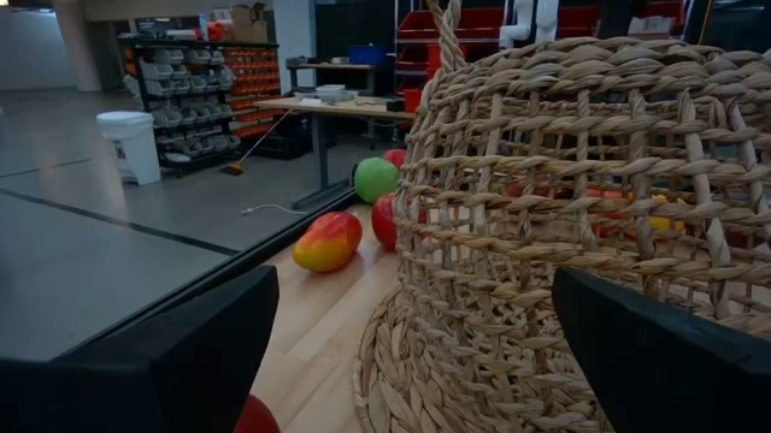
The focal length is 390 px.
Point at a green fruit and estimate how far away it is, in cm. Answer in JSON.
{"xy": [376, 176], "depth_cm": 63.1}
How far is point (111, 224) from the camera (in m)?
2.464
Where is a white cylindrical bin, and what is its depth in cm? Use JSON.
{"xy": [127, 125], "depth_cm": 288.5}
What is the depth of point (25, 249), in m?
2.149
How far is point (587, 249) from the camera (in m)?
0.145
